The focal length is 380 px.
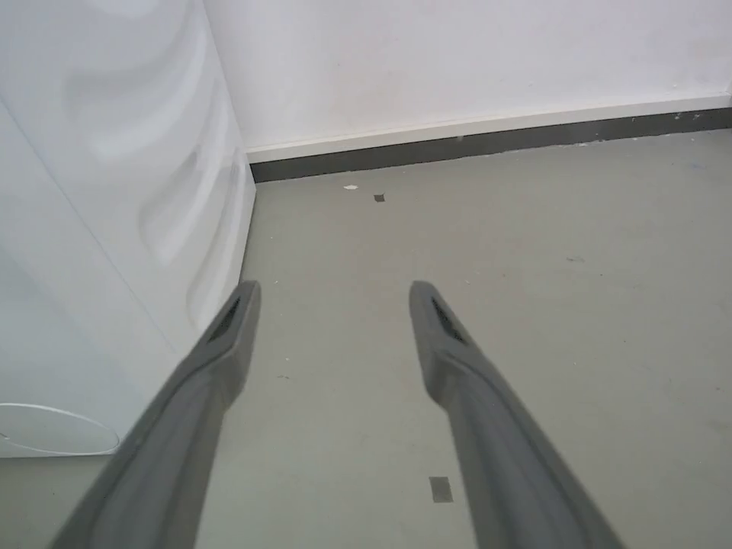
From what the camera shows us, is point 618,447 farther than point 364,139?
No

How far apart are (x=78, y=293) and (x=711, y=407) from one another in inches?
21.74

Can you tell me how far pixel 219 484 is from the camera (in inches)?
13.73

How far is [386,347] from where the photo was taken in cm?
45.1

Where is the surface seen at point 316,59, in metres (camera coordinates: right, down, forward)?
(-0.077, -0.338, 0.576)

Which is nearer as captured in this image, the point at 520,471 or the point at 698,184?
the point at 520,471

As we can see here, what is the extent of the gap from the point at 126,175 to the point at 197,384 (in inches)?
9.76

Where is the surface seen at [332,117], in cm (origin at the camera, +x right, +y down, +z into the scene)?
(-5.8, -27.3, 64.3)

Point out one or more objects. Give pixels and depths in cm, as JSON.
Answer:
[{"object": "washing machine", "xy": [31, 228], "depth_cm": 16.4}]

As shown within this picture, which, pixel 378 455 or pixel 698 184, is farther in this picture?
pixel 698 184

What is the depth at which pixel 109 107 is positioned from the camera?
9.46 inches

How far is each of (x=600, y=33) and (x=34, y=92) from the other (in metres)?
0.749

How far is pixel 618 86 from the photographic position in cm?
67.2

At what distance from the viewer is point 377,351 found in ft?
1.466

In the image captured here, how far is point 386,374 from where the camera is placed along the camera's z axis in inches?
16.79

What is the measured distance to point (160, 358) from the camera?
27.3 cm

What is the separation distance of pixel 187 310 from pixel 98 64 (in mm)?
205

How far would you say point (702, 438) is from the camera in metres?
0.369
